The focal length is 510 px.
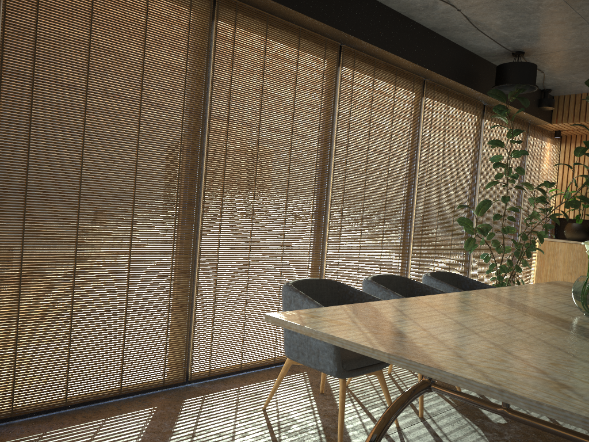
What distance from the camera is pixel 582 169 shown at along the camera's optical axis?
8.61 m

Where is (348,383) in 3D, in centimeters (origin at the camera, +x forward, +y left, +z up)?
(427, -45, -136)

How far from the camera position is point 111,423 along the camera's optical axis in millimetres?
3249

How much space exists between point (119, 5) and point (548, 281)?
767 centimetres

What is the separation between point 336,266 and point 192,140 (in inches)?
79.2

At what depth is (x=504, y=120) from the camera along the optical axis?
6.97 metres

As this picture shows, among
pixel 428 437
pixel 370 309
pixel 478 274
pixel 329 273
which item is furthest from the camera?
pixel 478 274

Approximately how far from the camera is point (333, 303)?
12.8ft

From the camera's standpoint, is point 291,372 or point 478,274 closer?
point 291,372

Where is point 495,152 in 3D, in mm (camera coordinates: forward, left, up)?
(7262, -2862, 979)

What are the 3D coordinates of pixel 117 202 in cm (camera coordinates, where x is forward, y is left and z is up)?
(352, 122, 13)

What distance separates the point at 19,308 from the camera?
10.3 feet

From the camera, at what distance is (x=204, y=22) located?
3883 mm

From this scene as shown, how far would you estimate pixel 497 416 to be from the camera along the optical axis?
152 inches

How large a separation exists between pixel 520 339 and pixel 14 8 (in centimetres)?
331

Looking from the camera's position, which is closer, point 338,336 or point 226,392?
point 338,336

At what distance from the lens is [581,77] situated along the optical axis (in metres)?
6.82

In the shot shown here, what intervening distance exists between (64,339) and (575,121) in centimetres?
753

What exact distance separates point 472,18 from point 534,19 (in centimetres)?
59

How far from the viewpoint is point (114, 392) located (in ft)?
11.8

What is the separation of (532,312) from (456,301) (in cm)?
45

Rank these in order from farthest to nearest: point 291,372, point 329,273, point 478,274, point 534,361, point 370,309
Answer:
point 478,274 > point 329,273 > point 291,372 > point 370,309 > point 534,361

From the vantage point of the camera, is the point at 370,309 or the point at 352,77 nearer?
the point at 370,309
